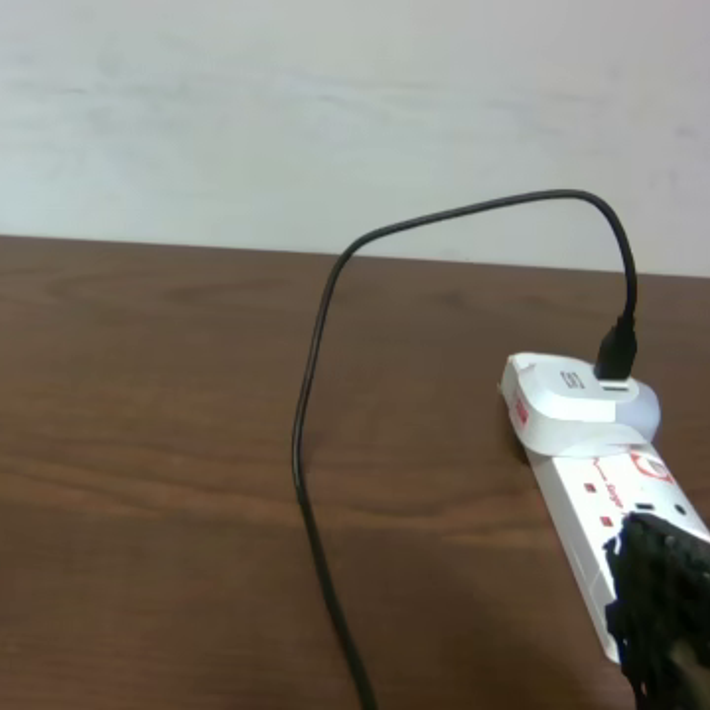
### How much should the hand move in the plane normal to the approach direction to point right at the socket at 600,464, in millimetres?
165 mm right and 118 mm down

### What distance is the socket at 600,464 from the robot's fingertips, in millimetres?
288 mm

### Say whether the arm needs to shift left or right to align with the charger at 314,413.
right

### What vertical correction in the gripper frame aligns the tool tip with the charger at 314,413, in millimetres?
130 mm down

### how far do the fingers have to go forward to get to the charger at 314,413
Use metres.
0.277 m

